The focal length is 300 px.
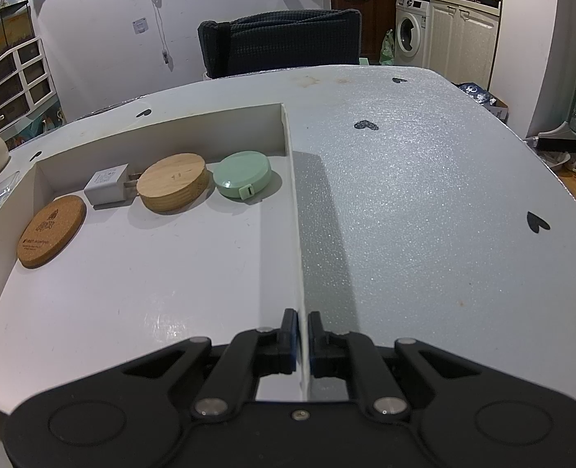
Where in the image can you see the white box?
(294, 222)

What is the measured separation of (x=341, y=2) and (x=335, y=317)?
3155mm

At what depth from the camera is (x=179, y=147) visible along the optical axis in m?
0.28

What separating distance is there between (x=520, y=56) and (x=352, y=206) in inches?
63.75

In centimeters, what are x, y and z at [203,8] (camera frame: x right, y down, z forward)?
(-30.1, -77.9, 81.5)

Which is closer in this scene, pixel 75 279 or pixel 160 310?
pixel 160 310

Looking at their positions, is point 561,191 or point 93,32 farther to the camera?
point 93,32

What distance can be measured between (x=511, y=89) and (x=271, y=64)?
1.40 m

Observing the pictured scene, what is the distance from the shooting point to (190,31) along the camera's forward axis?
0.87 m

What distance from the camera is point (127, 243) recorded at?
0.733 feet

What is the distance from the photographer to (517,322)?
14.5 centimetres

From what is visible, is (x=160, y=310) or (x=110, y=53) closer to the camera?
(x=160, y=310)

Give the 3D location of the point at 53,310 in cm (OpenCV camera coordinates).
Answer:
(-18.6, 5.7, 18.3)

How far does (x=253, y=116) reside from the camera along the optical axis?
267mm

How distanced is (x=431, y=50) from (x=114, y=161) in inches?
96.62

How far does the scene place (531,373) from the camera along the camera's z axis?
120mm

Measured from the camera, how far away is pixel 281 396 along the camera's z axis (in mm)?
133

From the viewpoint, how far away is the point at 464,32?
1401 mm
